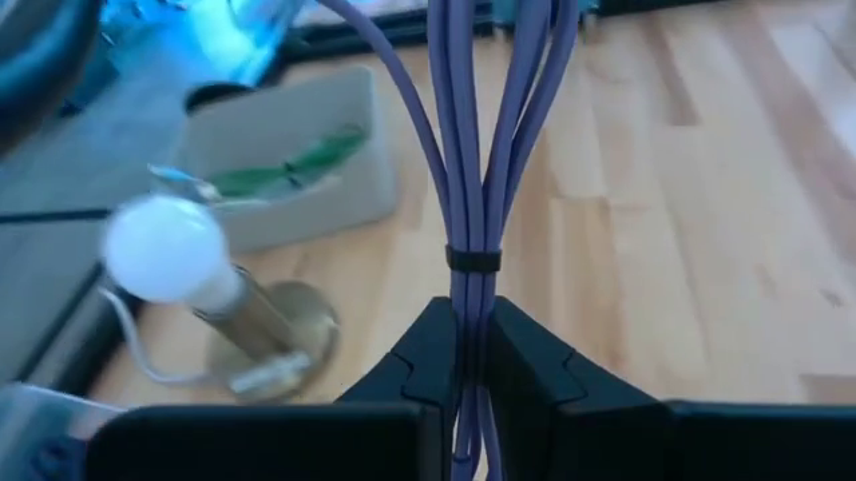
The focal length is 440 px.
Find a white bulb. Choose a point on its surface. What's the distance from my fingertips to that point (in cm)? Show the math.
Where the fingertips would meet: at (471, 320), depth ≈ 11.0 cm
White bulb: at (165, 251), depth ≈ 22.0 cm
Forward = object depth - fingertip depth = 22.0 - 11.0 = 11.0 cm
Right of the fingertips ≈ -14.6 cm
Down from the fingertips ≈ -1.5 cm
Total distance = √(forward² + right² + down²) = √(11.0² + (-14.6)² + (-1.5)²) = 18.3 cm
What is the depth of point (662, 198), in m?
0.336
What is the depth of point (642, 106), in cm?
40.4
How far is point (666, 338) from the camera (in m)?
0.270
